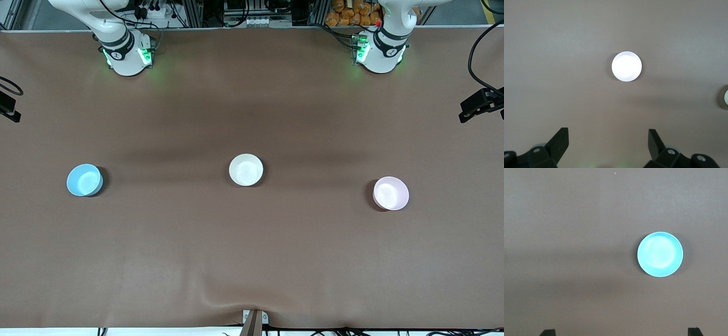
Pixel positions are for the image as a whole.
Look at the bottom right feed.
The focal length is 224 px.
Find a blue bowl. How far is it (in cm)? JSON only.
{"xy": [660, 254], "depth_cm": 62.3}
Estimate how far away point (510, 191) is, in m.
0.619
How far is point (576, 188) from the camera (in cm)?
61.2
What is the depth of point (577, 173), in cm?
60.7
